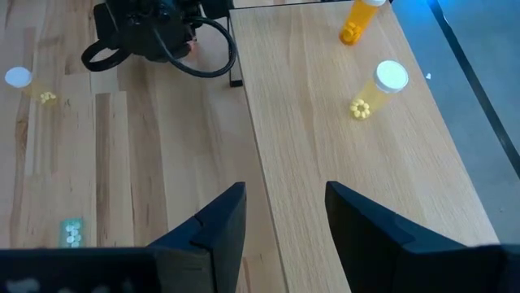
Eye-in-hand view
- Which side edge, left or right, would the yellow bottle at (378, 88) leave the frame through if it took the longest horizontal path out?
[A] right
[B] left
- [B]
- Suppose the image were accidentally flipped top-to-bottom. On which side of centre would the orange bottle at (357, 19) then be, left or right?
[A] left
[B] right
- [B]
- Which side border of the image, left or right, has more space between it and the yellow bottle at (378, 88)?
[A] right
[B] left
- [B]
